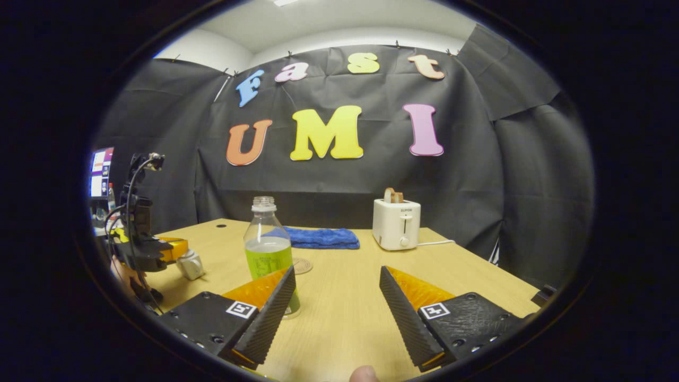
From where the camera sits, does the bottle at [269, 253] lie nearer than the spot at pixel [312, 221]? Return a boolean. true
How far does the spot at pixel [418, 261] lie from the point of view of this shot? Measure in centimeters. 41.0
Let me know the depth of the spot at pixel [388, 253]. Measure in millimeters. 481
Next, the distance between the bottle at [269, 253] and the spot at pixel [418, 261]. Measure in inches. 15.3
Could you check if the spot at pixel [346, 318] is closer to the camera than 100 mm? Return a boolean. false
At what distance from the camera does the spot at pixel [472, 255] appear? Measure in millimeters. 390
